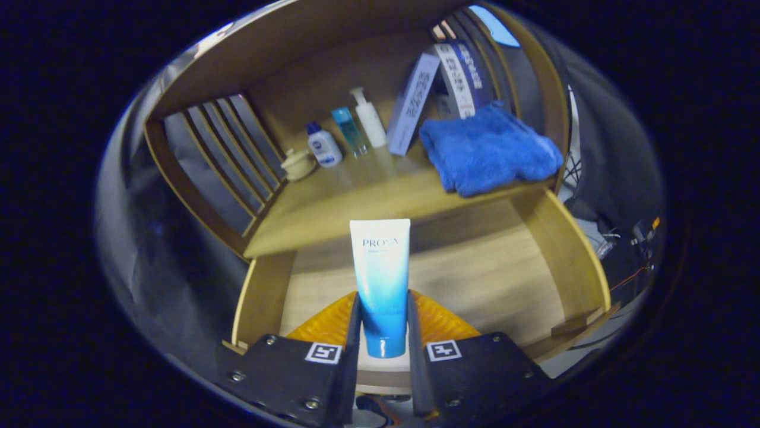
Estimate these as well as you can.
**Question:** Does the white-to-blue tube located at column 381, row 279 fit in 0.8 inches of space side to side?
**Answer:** No.

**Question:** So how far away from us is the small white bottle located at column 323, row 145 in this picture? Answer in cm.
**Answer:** 42.2

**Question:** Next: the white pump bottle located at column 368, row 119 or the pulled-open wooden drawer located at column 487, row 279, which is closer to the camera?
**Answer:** pulled-open wooden drawer

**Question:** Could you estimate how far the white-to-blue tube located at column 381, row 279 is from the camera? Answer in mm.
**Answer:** 122

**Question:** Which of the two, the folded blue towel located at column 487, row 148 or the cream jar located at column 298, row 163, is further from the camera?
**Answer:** cream jar

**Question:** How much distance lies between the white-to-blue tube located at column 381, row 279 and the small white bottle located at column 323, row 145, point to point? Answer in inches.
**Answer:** 16.5

